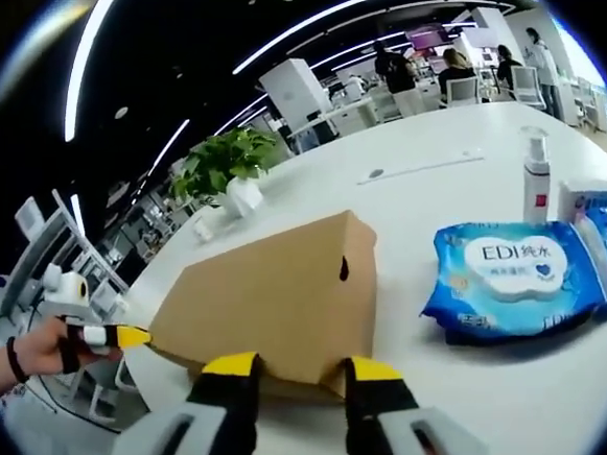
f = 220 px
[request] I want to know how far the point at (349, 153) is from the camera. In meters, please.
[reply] Somewhere near 0.718 m.
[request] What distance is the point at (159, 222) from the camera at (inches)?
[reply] Close to 202.1 in.
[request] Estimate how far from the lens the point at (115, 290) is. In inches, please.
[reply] About 59.0 in.
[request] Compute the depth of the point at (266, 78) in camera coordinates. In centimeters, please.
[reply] It's about 476.1 cm away.
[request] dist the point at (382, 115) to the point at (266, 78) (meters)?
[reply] Estimated: 3.746 m.
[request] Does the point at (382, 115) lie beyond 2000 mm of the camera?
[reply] yes
